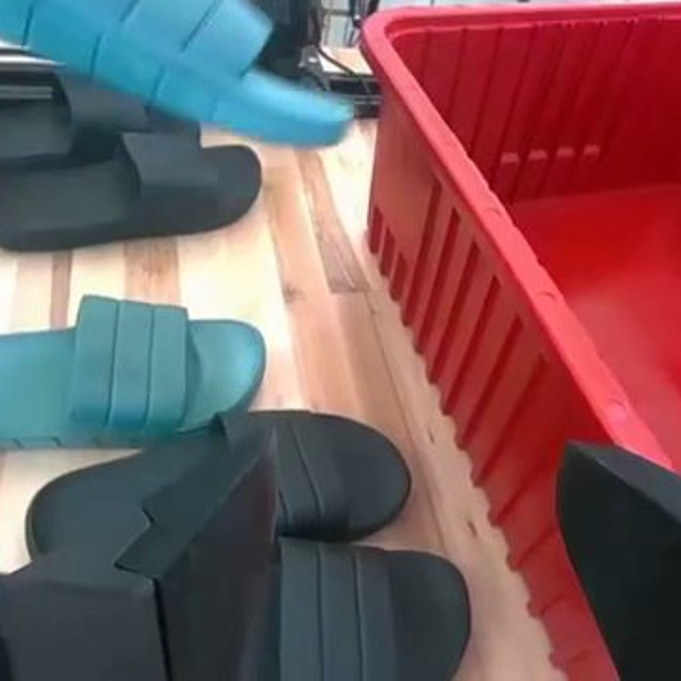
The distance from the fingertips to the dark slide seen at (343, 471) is 316 mm.
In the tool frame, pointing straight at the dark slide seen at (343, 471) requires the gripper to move down.
